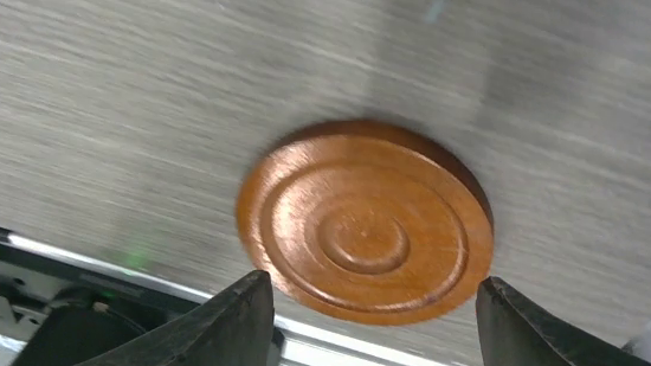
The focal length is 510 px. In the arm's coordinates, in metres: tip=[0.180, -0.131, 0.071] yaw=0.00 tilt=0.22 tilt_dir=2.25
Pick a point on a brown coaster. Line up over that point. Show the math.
Brown coaster: pixel (366, 228)
Spot straight below the gripper: (395, 171)
Gap right in the picture ≈ -0.013 m
Gap up in the picture ≈ -0.032 m
Picture right, in the arm's axes = (cos(yaw), sin(yaw)) = (cos(0.00), sin(0.00)) = (1.000, 0.000)
Picture up, in the arm's axes = (-sin(yaw), cos(yaw)) = (0.000, 1.000)
Move = gap right × picture right + gap up × picture up = -0.013 × (1.000, 0.000) + (-0.032) × (0.000, 1.000) = (-0.013, -0.032) m
Goal = tip + move = (0.180, -0.131) + (-0.013, -0.032) = (0.167, -0.163) m
Length of the move = √((-0.013)² + (-0.032)²) = 0.035 m
Lined up already (within 0.02 m)? 0.035 ≥ 0.02, so no
